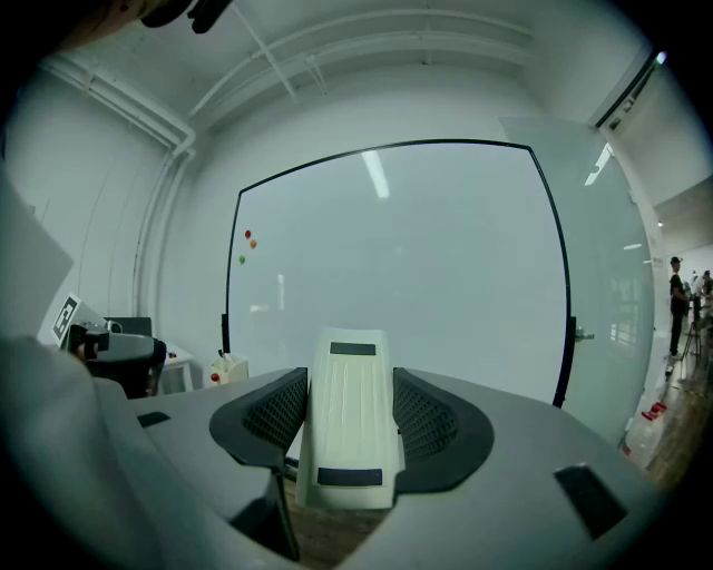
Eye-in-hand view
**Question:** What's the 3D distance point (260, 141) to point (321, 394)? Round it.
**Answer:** 73 inches.

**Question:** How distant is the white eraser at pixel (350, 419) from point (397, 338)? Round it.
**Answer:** 14 inches.

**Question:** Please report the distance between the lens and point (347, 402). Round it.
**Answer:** 3 inches.

